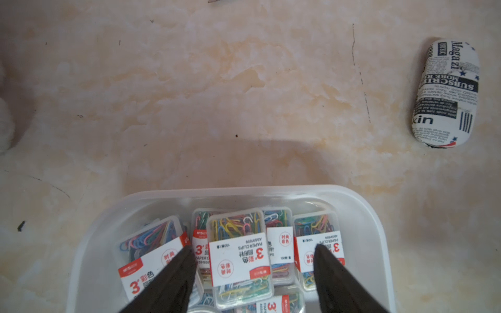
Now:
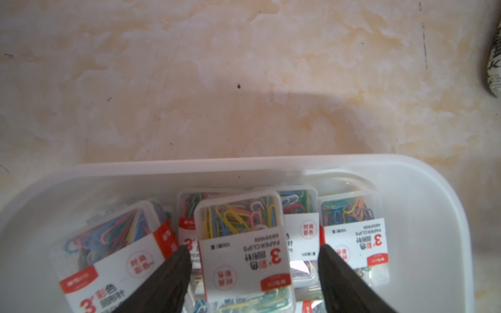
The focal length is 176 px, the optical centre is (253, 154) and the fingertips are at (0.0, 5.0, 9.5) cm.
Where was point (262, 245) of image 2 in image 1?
[251, 245]
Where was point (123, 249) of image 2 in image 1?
[159, 248]
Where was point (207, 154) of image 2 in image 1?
[213, 184]
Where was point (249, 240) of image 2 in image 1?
[242, 242]
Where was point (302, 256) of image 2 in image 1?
[280, 259]
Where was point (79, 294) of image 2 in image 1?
[130, 278]
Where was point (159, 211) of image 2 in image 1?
[181, 224]
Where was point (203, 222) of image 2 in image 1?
[211, 231]
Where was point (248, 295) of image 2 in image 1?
[241, 283]
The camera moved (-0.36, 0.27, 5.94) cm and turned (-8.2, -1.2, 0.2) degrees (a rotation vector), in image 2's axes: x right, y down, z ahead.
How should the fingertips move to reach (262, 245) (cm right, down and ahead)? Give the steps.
Match in image 1: (251, 245)
Lens distortion: small, but non-square pixels can throw off triangulation
Depth ≈ 10.0 cm
Right of the camera ≈ 0.6 cm
Down from the camera ≈ 4.8 cm
From the fingertips = (right, down, depth) - fingertips = (0.6, 4.8, 10.0) - (0.0, 5.0, 9.5) = (0.6, -0.2, 0.5) cm
Between the fingers? maybe
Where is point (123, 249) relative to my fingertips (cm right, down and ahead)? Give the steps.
Match in image 1: (159, 248)
Lens distortion: small
With the camera's turn undone = (159, 248) rotated by (8.2, 1.2, -0.2) degrees = (170, 217)
Parallax in x = 170 - 123 = 47 px
Pixels from centre = 170 - 253 = -83 px
Depth = (focal length × move right - pixels from centre × move ahead) / parallax = (176 × (-0.36) - (-83) × 5.94) / 47 = (-63.36 - (-493.02)) / 47 = 429.66 / 47 = 9.1 cm
Right of the camera ≈ -6.7 cm
Down from the camera ≈ 4.6 cm
From the fingertips = (right, down, depth) - fingertips = (-6.7, 4.6, 9.1) - (0.0, 5.0, 9.5) = (-6.7, -0.4, -0.4) cm
Between the fingers? no
